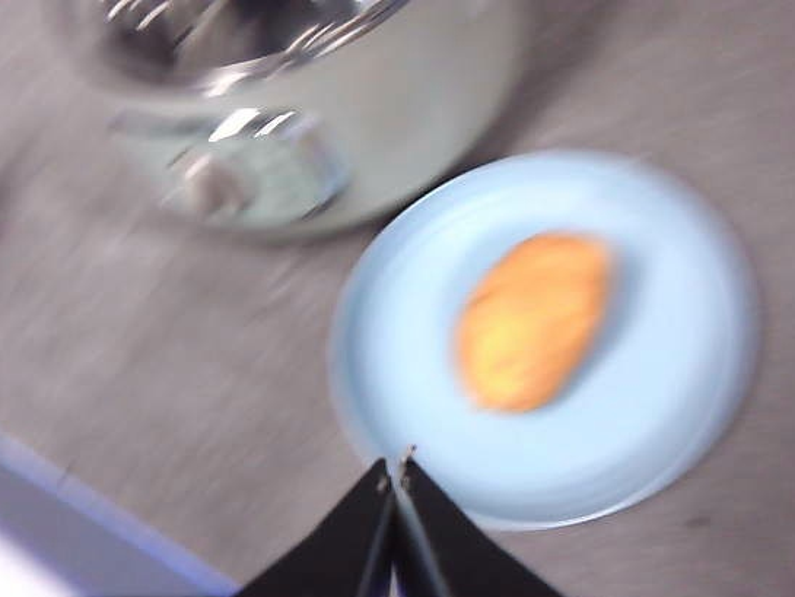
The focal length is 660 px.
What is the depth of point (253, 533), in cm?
35.1
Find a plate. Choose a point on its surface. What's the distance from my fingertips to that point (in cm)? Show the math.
Where the fingertips would meet: at (394, 475), depth ≈ 13.4 cm
Plate: at (646, 424), depth ≈ 31.6 cm
Ahead = object depth - fingertip depth = 31.6 - 13.4 = 18.2 cm
Right of the fingertips ≈ 12.1 cm
Down from the fingertips ≈ 1.1 cm
Straight-line distance = √(ahead² + right² + down²) = √(18.2² + 12.1² + 1.1²) = 21.9 cm
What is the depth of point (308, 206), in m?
0.346
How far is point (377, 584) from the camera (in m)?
0.102
